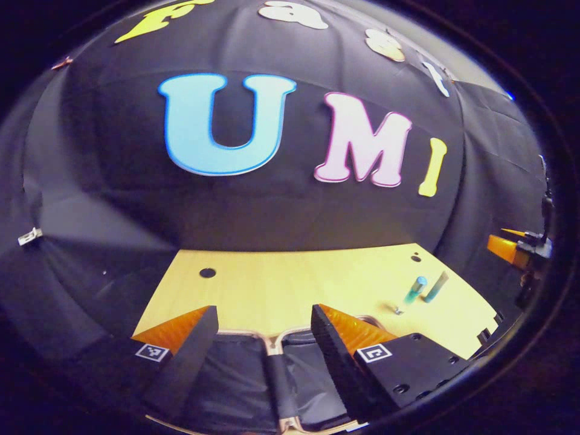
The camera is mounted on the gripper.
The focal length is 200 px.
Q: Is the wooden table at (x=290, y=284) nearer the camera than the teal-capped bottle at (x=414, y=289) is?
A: No.
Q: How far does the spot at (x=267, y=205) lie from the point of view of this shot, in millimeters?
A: 561 millimeters.
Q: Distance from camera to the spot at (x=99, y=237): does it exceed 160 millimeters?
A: Yes.
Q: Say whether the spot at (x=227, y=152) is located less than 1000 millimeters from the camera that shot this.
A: Yes.
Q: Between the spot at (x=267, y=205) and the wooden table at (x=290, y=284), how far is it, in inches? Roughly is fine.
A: 11 inches.
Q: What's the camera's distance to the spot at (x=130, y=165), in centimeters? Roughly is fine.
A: 38 centimeters.
